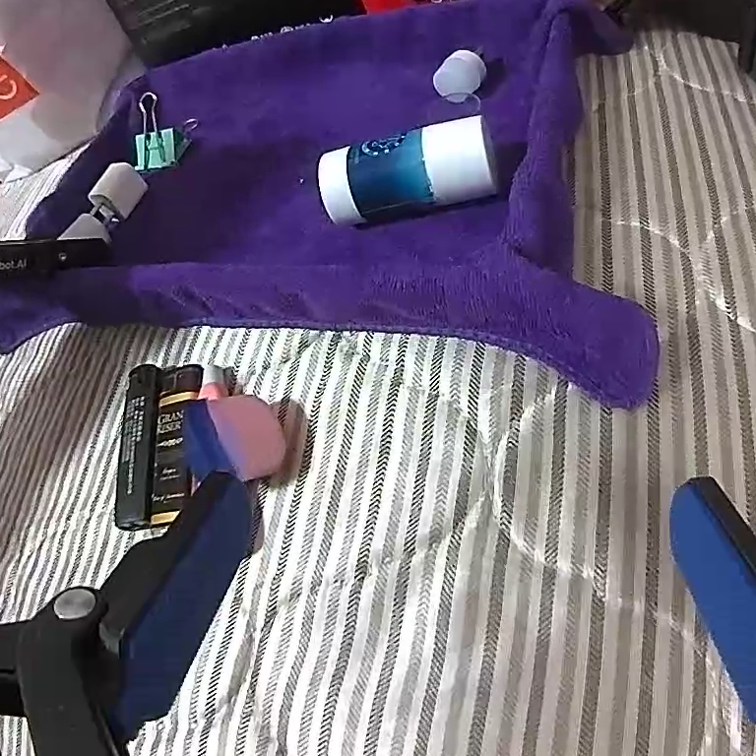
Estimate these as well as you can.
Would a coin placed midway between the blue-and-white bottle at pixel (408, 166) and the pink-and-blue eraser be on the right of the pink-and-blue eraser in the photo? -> Yes.
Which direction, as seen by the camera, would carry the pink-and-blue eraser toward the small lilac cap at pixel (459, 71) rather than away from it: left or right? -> Right.
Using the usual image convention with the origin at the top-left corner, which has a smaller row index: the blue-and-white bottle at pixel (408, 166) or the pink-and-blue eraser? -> The blue-and-white bottle.
